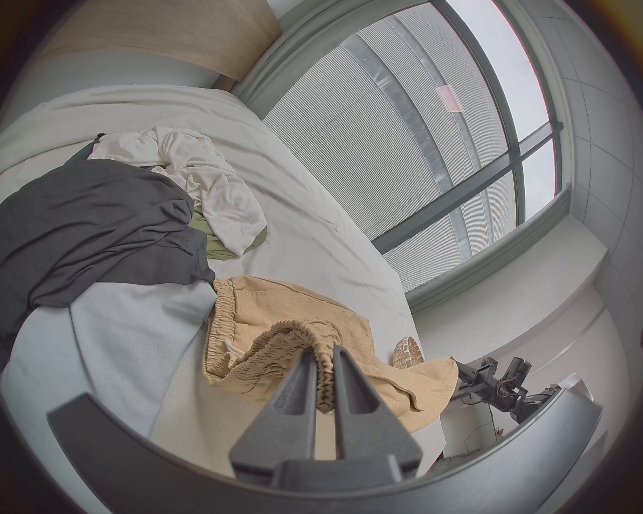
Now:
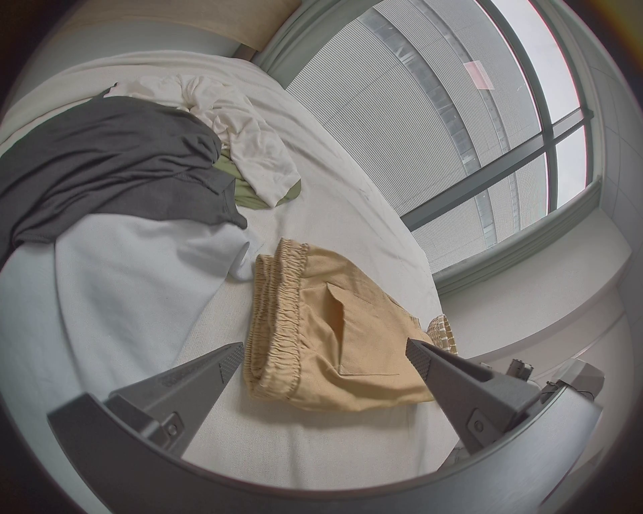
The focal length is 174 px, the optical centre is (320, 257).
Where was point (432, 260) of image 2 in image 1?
[407, 277]
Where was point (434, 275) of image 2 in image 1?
[408, 293]
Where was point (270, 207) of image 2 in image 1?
[238, 256]
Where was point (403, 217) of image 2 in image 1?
[377, 239]
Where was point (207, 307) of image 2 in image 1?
[188, 348]
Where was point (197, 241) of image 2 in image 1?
[178, 297]
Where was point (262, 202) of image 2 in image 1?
[230, 252]
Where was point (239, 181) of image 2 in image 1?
[210, 237]
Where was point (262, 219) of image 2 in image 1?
[230, 268]
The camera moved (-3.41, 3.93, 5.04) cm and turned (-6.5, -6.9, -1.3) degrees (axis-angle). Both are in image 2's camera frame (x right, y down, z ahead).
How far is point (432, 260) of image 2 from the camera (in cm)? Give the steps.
In image 1: (407, 277)
Lens distortion: too large to triangulate
Depth ≈ 149.9 cm
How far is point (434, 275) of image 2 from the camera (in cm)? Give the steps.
In image 1: (408, 293)
Lens distortion: too large to triangulate
Depth ≈ 160.5 cm
